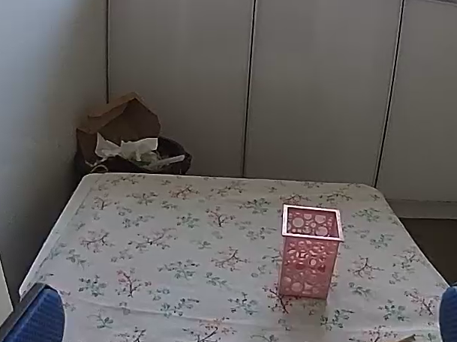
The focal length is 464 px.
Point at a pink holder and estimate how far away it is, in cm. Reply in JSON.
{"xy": [311, 251], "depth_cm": 57.1}
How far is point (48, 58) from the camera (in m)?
0.829
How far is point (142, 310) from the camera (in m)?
0.548
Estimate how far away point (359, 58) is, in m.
1.224
